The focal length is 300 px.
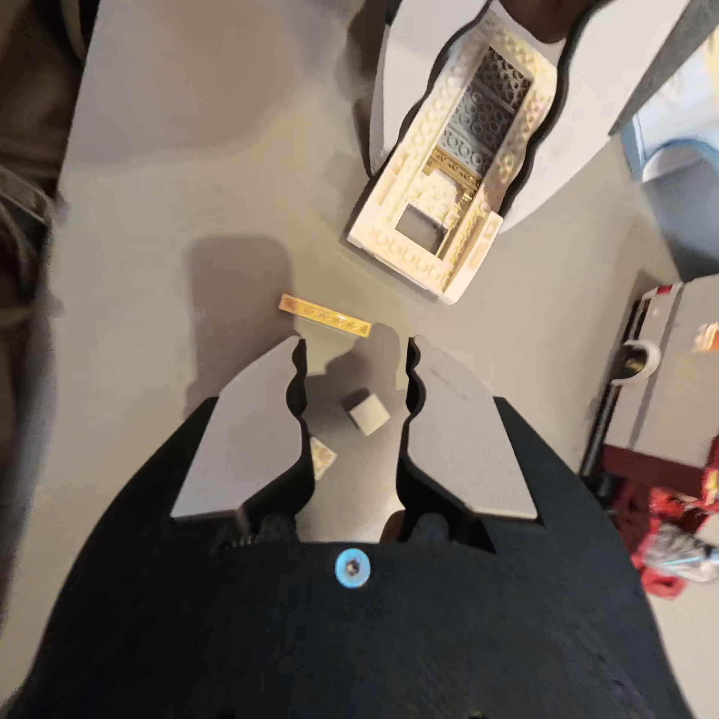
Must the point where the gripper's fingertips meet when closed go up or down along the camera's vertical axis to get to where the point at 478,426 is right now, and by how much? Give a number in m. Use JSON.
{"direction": "down", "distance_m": 0.027}

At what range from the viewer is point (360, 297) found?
0.167 metres

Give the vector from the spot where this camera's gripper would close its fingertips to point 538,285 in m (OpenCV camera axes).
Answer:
(0.117, -0.039, 0.051)

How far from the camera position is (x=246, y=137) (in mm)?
153

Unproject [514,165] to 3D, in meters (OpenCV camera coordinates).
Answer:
(0.086, -0.107, 0.167)

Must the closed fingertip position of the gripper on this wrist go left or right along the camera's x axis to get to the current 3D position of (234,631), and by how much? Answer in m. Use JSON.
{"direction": "left", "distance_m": 0.017}

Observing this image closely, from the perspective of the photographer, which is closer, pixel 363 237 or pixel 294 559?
pixel 294 559

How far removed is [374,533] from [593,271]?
0.726 feet

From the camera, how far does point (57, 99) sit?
0.130 m

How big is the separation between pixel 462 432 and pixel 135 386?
0.146 meters

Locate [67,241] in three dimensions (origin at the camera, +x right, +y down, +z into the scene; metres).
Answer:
(-0.131, -0.053, 0.135)

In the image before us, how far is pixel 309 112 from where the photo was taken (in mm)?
160

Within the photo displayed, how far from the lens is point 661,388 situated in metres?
0.178

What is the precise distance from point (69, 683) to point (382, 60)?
0.640 feet

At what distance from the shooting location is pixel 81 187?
13.6 centimetres

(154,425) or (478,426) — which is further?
(154,425)

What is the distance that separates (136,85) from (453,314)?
194 millimetres

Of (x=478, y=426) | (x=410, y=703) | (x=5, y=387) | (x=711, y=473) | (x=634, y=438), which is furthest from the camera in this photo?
(x=634, y=438)

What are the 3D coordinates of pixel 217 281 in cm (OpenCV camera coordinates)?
(-7.1, -3.9, 15.0)

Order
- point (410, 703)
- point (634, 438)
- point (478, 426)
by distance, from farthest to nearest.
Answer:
point (634, 438) → point (478, 426) → point (410, 703)

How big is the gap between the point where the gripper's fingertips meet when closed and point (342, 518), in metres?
0.098

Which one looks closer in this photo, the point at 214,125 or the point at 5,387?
the point at 5,387

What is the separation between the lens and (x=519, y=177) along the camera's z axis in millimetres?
145

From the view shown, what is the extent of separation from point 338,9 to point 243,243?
139mm

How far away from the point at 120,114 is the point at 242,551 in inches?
7.60

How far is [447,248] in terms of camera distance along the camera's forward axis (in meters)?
0.165

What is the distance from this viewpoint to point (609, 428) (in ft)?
0.641
